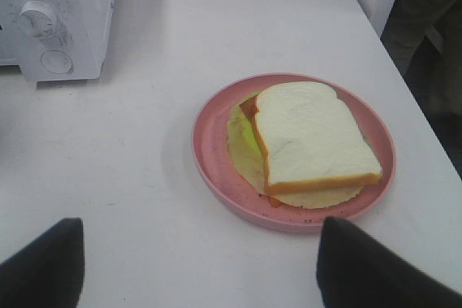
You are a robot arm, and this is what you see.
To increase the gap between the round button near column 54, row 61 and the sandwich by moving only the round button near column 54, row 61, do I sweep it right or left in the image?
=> Left.
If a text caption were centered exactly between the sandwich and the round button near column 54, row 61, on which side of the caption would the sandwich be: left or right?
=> Right.
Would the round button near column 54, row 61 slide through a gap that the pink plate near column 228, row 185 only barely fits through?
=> Yes.
